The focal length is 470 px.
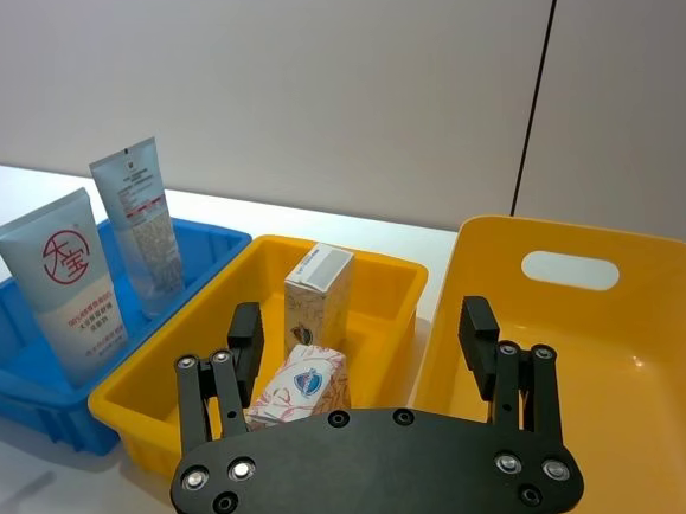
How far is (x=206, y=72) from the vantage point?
610 millimetres

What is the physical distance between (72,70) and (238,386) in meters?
0.704

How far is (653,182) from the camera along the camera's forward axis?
1.700 feet

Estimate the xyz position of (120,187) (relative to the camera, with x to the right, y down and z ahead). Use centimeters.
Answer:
(-17.8, -5.6, 37.2)

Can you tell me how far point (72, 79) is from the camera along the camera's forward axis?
0.679 meters

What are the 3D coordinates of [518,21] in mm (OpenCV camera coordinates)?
(183, -245, 482)

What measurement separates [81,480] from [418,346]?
29.6cm

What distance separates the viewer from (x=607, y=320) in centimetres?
43.0

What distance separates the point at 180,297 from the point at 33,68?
53.5 centimetres

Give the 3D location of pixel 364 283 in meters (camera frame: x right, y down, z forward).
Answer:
(0.021, 0.027, 0.465)

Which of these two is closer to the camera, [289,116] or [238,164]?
[289,116]

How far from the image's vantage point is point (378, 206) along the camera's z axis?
0.650 metres

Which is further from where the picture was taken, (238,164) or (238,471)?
(238,164)

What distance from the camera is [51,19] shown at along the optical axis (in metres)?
0.633

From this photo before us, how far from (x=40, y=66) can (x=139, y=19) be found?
0.669 ft

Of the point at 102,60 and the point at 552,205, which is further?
the point at 102,60

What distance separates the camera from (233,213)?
0.665 m

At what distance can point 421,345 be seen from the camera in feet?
1.471

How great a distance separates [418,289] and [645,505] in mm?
223

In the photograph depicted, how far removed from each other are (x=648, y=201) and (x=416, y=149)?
0.275m

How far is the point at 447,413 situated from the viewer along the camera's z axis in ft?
1.258

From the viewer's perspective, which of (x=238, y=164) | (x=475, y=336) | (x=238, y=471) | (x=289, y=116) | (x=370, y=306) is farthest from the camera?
(x=238, y=164)

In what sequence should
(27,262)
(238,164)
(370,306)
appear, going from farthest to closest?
1. (238,164)
2. (370,306)
3. (27,262)
